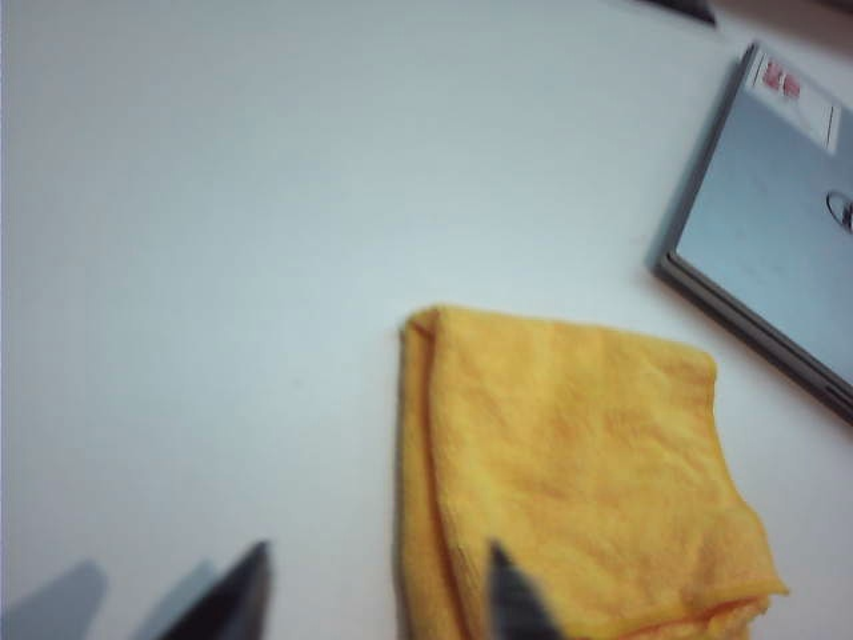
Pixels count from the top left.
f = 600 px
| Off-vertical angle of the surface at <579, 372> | 83 degrees |
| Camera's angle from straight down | 37 degrees |
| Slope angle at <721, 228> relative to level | 2 degrees |
